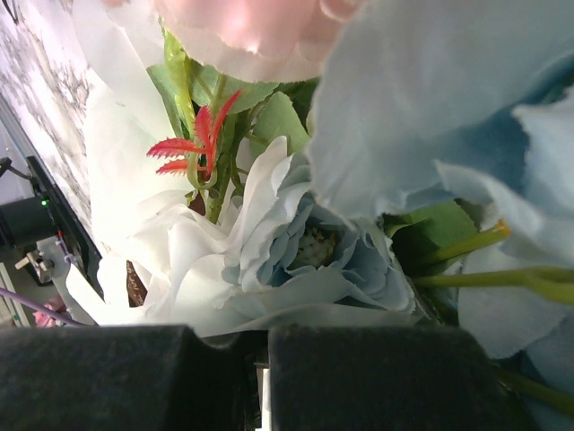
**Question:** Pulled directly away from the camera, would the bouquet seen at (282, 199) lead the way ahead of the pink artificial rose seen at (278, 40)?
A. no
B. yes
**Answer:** B. yes

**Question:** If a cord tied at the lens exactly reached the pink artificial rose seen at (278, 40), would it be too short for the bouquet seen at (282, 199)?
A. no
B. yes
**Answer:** B. yes

